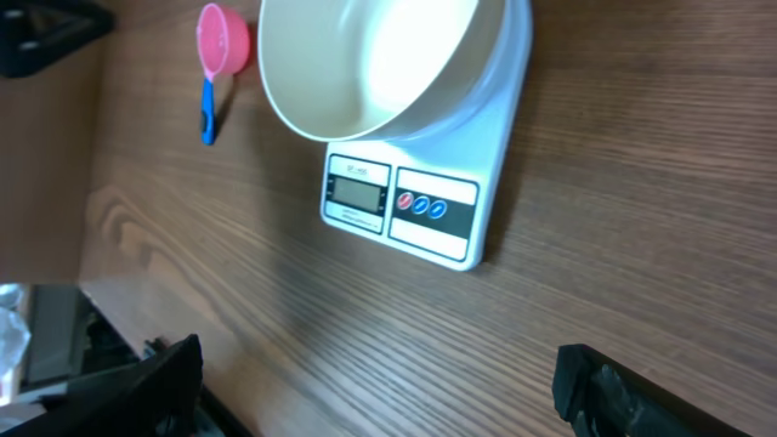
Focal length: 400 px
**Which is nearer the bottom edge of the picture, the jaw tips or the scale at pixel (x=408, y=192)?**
the jaw tips

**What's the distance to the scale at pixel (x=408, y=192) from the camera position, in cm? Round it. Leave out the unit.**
29

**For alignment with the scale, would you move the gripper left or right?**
right

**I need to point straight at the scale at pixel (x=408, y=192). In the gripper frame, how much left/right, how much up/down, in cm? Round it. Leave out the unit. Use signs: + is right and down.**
2, 3

